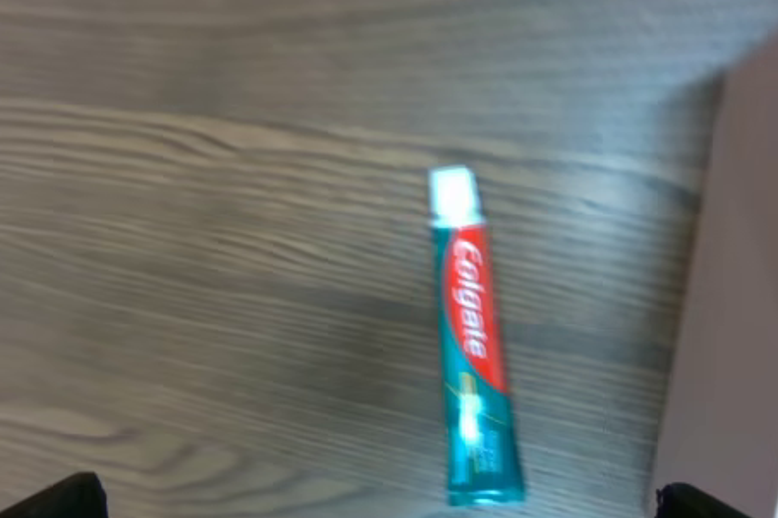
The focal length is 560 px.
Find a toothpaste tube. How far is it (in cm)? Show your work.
Location: (483, 457)
Endpoints: (467, 169), (487, 503)
Apparent span = sqrt((487 - 467)^2 + (503 - 169)^2) = 335 px
Real span ≈ 14.1 cm
Depth = focal length * real span / apparent span = 560 * 14.1 / 335 = 23.6 cm
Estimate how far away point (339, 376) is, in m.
0.262
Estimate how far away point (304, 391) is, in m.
0.267
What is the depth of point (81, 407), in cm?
29.9
